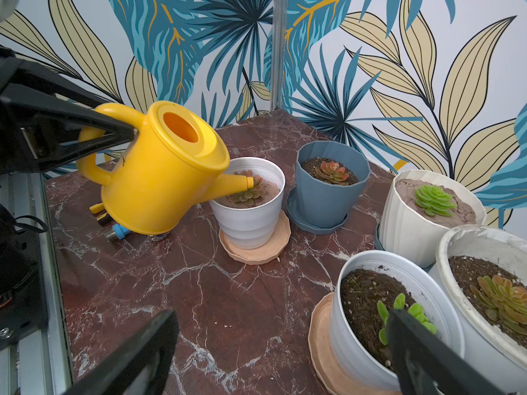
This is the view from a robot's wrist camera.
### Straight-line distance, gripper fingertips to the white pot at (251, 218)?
9.3 in

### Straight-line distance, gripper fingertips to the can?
7.3 in

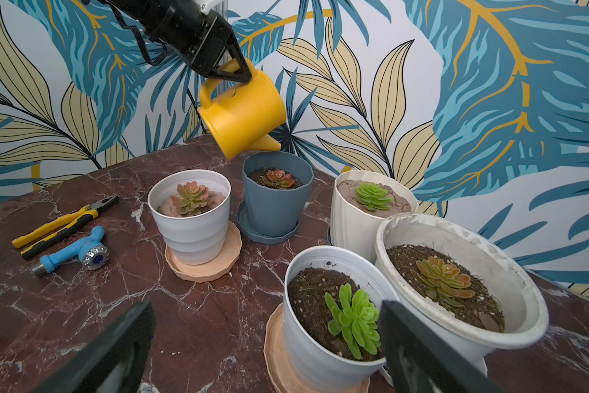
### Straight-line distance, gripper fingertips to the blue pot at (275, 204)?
10.3 in

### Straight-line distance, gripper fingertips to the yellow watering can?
10.3 in

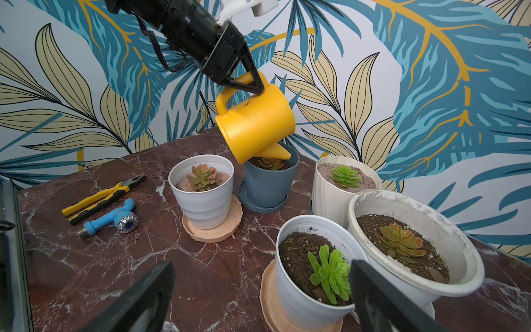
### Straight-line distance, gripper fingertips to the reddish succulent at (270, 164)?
14.2 in

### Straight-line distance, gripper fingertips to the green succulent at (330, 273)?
7.6 in

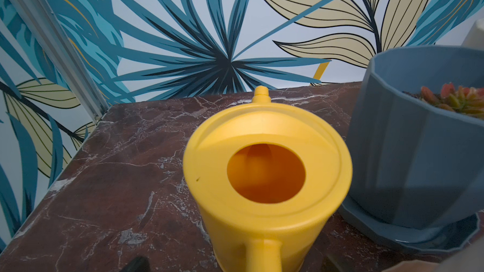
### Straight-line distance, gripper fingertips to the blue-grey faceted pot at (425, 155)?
5.4 in

